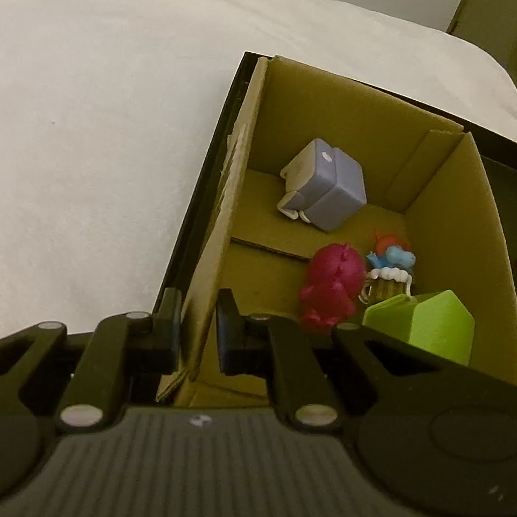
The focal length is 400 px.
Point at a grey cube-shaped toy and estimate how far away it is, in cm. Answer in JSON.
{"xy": [327, 193], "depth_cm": 24.6}
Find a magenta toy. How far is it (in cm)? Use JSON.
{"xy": [332, 281], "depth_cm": 21.6}
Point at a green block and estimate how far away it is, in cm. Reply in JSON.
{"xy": [429, 322], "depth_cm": 16.8}
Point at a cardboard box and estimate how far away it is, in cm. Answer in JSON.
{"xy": [469, 230], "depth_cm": 20.7}
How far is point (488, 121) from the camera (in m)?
0.410
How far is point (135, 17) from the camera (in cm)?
44.7
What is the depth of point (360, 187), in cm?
25.1
